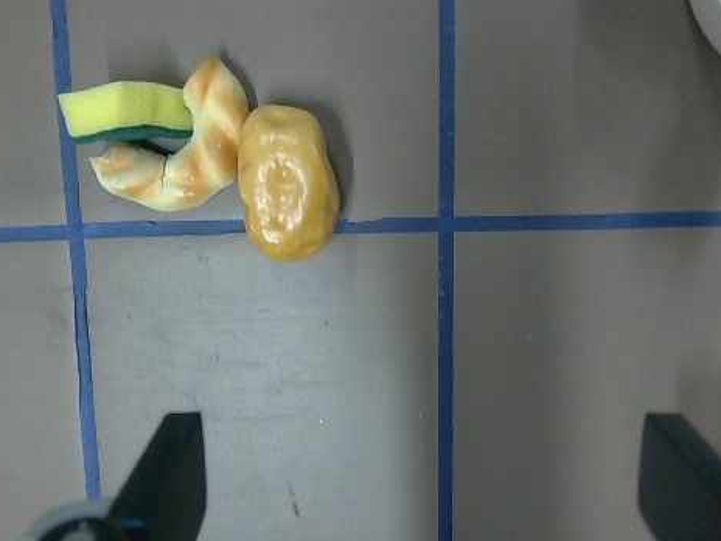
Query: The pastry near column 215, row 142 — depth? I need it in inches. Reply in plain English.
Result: In camera coordinates, the pastry near column 215, row 142 has a depth of 16.8in.
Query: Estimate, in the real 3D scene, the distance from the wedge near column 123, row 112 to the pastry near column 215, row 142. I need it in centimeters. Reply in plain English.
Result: Straight-line distance, the wedge near column 123, row 112 to the pastry near column 215, row 142: 5.4cm.
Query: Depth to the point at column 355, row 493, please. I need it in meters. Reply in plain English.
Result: The point at column 355, row 493 appears at a camera distance of 0.481m.
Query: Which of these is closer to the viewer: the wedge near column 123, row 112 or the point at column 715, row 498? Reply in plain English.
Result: Between the wedge near column 123, row 112 and the point at column 715, row 498, the one closer to the camera is the point at column 715, row 498.
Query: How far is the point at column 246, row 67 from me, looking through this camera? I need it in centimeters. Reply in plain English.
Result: Seen from the camera, the point at column 246, row 67 lies at a depth of 44.5cm.
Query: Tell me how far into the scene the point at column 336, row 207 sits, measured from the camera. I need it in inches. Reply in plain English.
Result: Relative to the camera, the point at column 336, row 207 sits at a depth of 16.9in.
